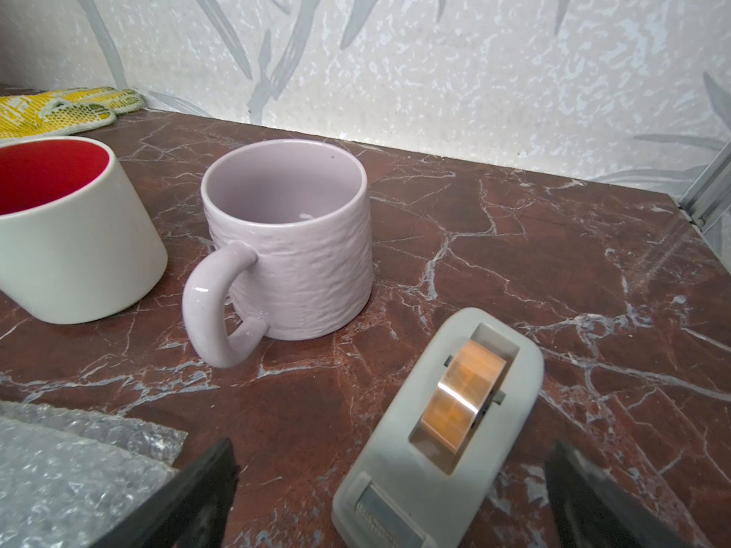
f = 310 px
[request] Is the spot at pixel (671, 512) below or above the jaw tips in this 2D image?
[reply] below
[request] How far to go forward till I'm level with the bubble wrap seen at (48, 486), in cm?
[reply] 2.6
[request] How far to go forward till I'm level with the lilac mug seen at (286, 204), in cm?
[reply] 15.9
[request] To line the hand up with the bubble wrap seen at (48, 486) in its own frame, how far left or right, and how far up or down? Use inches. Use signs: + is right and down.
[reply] [-6.4, 2.4]
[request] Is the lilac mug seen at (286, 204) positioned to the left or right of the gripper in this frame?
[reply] left
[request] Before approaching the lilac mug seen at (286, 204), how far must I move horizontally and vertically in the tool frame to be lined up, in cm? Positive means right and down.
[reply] [-7.5, -3.1]
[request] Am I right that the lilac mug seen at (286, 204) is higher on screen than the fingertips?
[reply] yes
